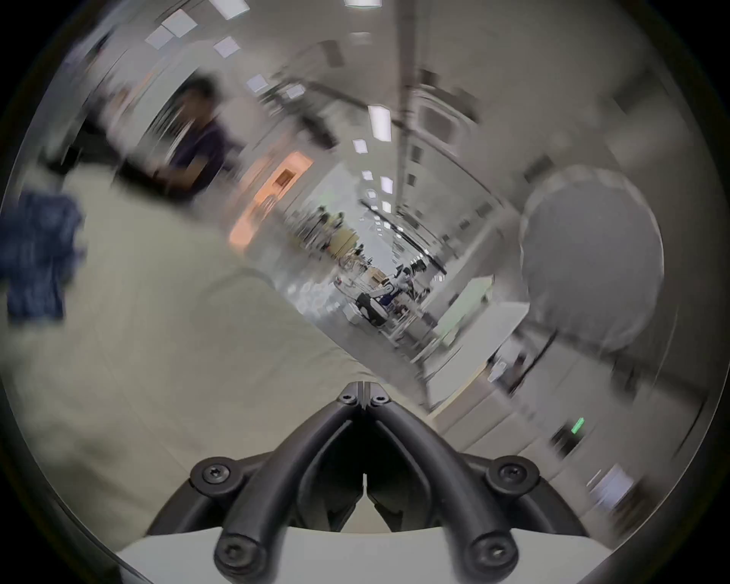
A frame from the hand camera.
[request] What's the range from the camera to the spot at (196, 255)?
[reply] Roughly 56.9 cm
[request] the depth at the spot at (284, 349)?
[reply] Roughly 63.8 cm
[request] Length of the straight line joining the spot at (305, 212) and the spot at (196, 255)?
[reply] Roughly 651.1 cm
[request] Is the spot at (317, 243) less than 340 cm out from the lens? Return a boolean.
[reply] False
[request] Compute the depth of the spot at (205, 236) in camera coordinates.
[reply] Roughly 70.1 cm
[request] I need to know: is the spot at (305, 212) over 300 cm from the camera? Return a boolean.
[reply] True
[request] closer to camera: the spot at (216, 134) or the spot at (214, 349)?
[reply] The spot at (214, 349)
